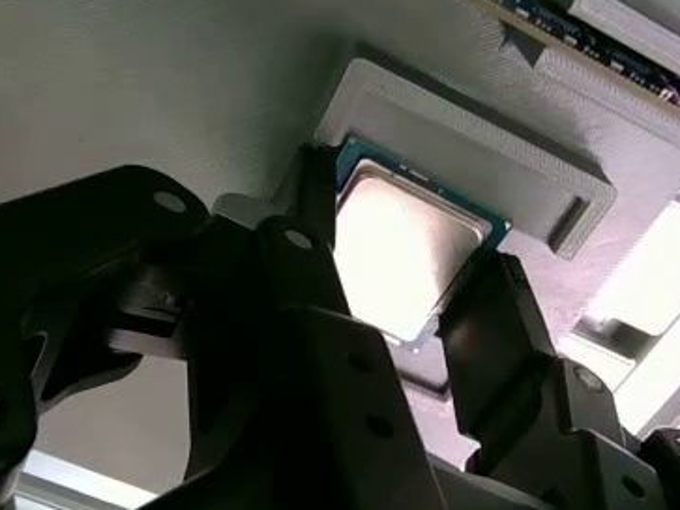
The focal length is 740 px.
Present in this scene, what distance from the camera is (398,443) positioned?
0.08m

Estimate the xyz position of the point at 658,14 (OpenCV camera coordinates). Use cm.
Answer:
(6.0, -4.5, 13.9)

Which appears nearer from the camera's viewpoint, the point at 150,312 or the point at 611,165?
the point at 150,312

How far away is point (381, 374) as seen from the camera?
89mm

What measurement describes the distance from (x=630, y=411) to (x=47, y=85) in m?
0.16

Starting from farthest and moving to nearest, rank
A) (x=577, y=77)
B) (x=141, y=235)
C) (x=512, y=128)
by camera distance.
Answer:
(x=512, y=128), (x=577, y=77), (x=141, y=235)

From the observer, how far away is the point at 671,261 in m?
0.17

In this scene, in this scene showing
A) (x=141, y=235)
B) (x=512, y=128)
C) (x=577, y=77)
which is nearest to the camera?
(x=141, y=235)

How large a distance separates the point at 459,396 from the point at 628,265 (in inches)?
2.32

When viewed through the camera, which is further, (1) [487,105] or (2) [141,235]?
(1) [487,105]

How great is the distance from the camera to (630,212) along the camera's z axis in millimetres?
158

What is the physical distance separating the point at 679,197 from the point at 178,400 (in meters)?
0.13

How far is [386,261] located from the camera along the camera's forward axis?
5.91 inches

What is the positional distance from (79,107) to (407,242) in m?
0.07

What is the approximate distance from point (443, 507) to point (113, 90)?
0.11 m

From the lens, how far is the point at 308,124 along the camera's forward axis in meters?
0.15

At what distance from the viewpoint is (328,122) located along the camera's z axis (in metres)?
0.14

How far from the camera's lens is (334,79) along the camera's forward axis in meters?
0.15

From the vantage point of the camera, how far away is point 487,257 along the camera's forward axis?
0.497 ft

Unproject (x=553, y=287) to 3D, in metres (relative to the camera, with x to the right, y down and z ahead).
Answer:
(0.049, 0.007, 0.168)

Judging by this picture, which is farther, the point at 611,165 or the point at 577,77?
the point at 611,165

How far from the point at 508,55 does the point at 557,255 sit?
0.152 feet

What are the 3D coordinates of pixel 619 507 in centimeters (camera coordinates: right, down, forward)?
(3.3, 3.0, 8.6)
